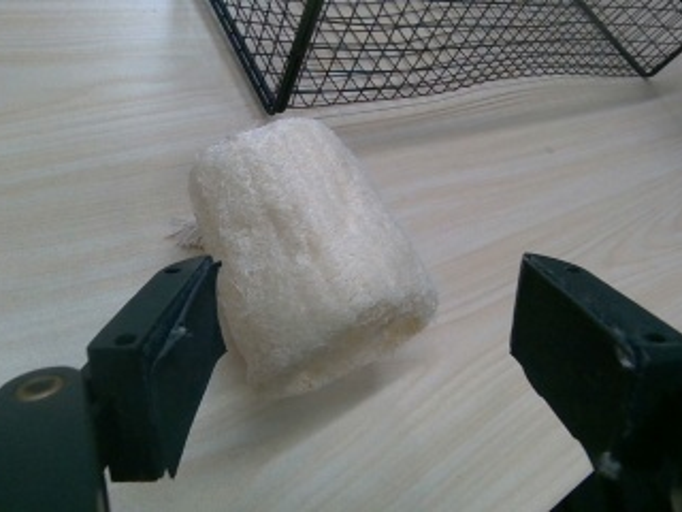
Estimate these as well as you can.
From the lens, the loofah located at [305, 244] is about 12.9 centimeters away.
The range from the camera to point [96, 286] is 16.2 centimeters.
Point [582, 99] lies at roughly 35.7 centimeters from the camera.
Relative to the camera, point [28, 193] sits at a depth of 16.8 centimeters.
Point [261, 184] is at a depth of 13.8 centimeters.
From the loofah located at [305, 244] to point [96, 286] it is 8.5 centimeters.
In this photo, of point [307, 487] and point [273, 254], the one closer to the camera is point [273, 254].
